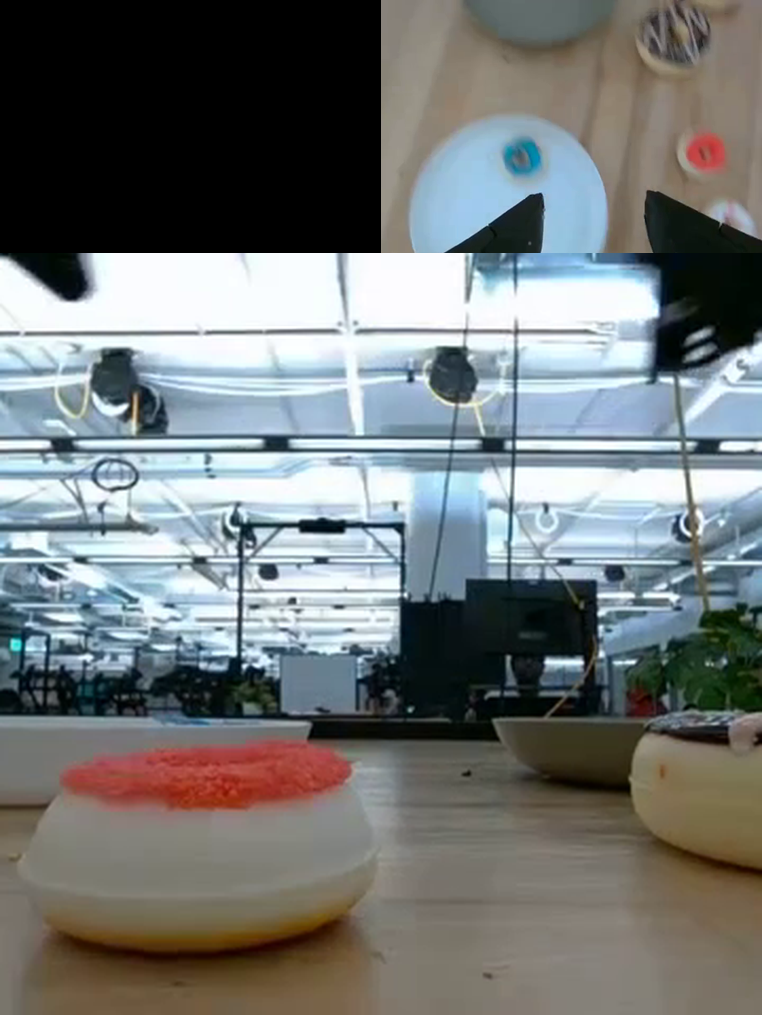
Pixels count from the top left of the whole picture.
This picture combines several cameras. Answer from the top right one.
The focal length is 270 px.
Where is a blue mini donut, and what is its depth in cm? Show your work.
Position in the image: (521, 156)
Edges: (503, 159), (540, 154)
Size in pixels = √((540 - 503)² + (159 - 154)²) = 37 px
Real size ≈ 3.8 cm
Distance = focal length × real size / size in pixels = 270 × 3.8 / 37 = 27.7 cm
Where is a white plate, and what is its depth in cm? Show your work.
Position in the image: (466, 216)
Edges: (422, 168), (606, 232)
Size in pixels = √((606 - 422)² + (232 - 168)²) = 195 px
Real size ≈ 19.5 cm
Distance = focal length × real size / size in pixels = 270 × 19.5 / 195 = 27.0 cm
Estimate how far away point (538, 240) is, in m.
0.09
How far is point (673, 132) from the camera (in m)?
0.30
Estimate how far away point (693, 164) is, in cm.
27.8
